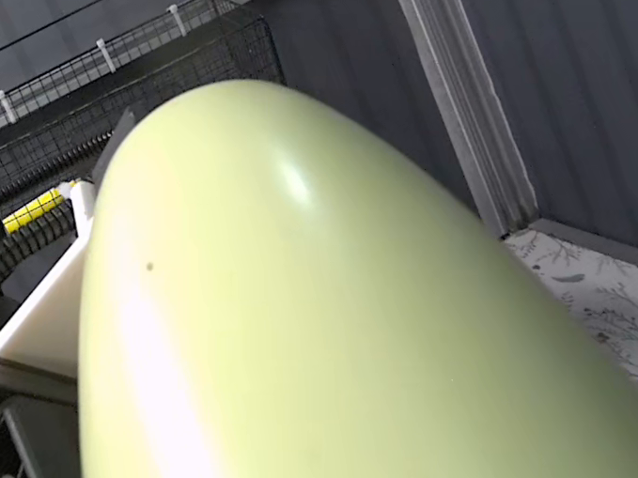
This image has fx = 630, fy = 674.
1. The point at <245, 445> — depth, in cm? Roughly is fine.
7 cm
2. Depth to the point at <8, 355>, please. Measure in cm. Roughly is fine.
18 cm
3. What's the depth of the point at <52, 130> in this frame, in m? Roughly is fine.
0.66 m
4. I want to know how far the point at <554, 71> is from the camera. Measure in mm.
720 mm
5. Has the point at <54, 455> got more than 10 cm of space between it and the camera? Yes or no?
yes
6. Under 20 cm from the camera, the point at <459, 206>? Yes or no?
yes
